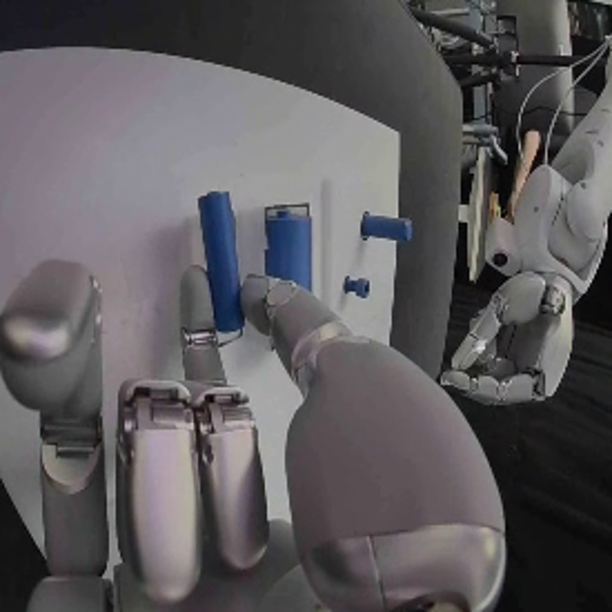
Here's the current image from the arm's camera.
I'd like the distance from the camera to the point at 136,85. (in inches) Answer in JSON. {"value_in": 4.2}
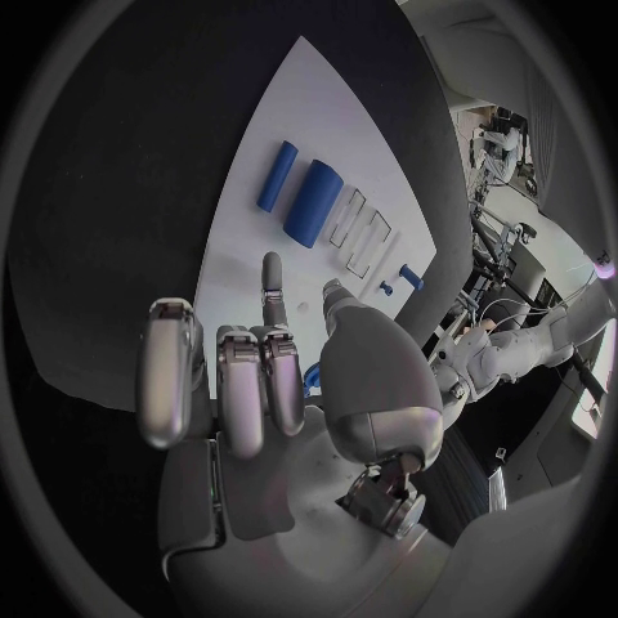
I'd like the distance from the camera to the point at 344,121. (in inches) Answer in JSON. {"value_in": 5.1}
